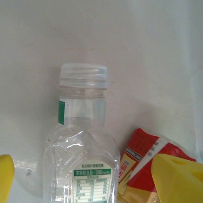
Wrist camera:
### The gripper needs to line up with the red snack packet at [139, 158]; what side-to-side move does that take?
Right by 2.2 inches

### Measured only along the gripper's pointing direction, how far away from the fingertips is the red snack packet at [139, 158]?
2.0 inches

